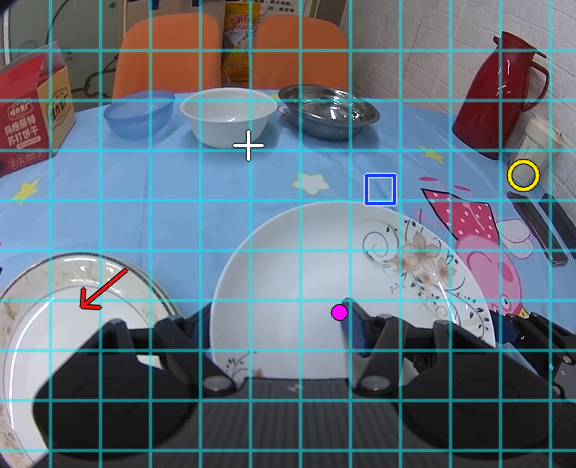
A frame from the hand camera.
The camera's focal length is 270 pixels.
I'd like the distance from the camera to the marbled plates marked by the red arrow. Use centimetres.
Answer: 13.3 centimetres
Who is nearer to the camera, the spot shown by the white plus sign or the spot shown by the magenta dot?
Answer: The spot shown by the magenta dot
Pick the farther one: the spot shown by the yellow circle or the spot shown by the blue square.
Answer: The spot shown by the yellow circle
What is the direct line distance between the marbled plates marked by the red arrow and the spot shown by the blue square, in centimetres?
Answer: 29.4 centimetres
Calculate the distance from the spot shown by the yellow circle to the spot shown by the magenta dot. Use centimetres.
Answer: 52.7 centimetres
